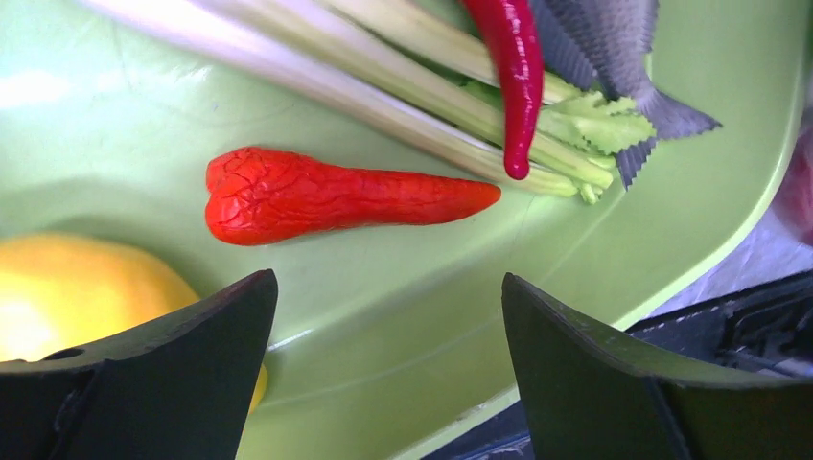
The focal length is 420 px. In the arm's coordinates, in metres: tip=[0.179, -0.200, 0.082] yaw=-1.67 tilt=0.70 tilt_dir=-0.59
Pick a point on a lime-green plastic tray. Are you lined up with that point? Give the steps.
Lime-green plastic tray: pixel (123, 109)
Going straight down, the gripper lands at: (344, 232)
Offset right in the image ≈ -0.088 m
Offset up in the image ≈ 0.059 m
Image right, in the arm's axes = (cos(yaw), sin(yaw)) = (cos(-1.67), sin(-1.67)) = (-0.099, -0.995)
Image up, in the arm's axes = (-sin(yaw), cos(yaw)) = (0.995, -0.099)
Move = offset right × image right + offset up × image up = -0.088 × (-0.099, -0.995) + 0.059 × (0.995, -0.099) = (0.067, 0.082) m
Goal = tip + move = (0.179, -0.200) + (0.067, 0.082) = (0.246, -0.118) m
Distance to move = √(0.067² + 0.082²) = 0.106 m
Lined up (within 0.02 m)? 0.106 ≥ 0.02, so no
